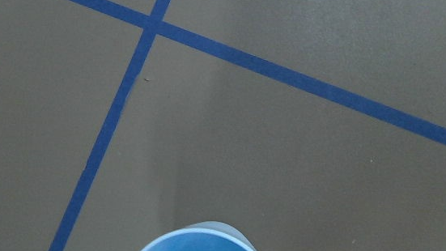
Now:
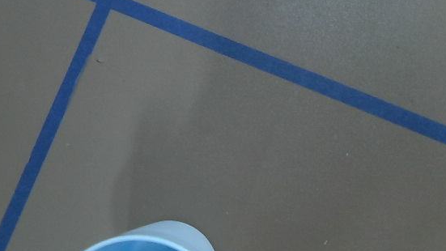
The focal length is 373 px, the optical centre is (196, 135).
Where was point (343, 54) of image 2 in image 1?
[365, 71]
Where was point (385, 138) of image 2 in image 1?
[406, 145]
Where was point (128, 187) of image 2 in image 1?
[173, 191]
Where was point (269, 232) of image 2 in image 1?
[302, 231]
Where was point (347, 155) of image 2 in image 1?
[371, 161]
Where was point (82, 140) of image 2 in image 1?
[132, 150]
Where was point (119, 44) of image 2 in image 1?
[164, 65]
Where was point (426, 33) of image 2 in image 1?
[441, 51]
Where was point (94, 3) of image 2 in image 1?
[141, 29]
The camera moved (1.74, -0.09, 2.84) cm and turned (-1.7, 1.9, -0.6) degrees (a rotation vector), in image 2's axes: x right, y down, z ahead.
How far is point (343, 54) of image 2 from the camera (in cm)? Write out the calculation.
Match in image 1: (365, 71)
Lens distortion: small
Without the rotation = (365, 71) rotated by (1.7, -1.9, 0.6) degrees = (352, 62)
Shift in x = 352 - 343 = 9 px, too small to triangulate
Depth: about 22.1 cm
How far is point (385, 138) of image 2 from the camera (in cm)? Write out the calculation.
Match in image 1: (406, 145)
Lens distortion: small
Without the rotation = (406, 145) rotated by (1.7, -1.9, 0.6) degrees = (390, 136)
Shift in x = 390 - 385 = 5 px, too small to triangulate
Depth: about 21.8 cm
